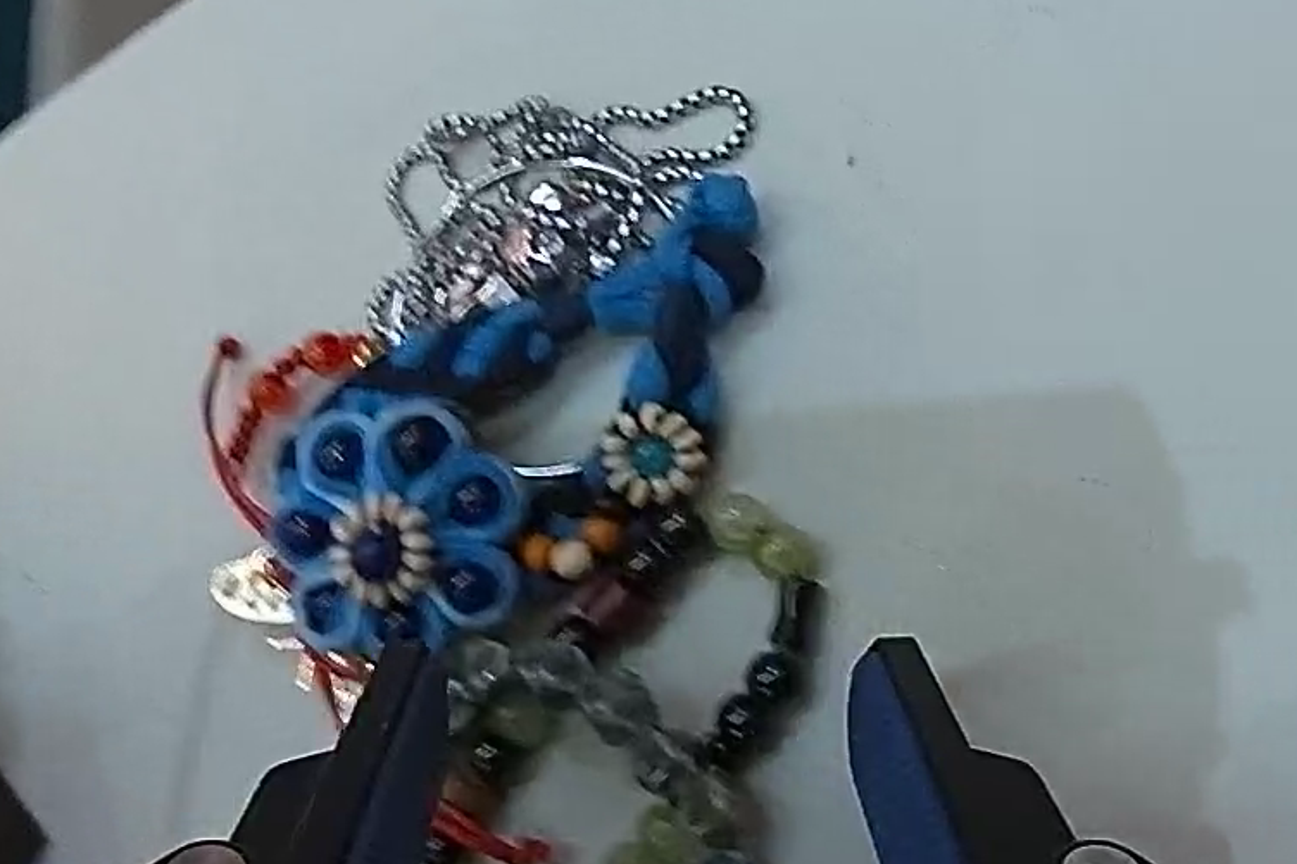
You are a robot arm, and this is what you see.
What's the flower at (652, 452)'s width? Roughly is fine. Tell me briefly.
Somewhere near 15 millimetres.
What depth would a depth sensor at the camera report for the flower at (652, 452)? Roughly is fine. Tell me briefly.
Roughly 148 millimetres from the viewpoint.
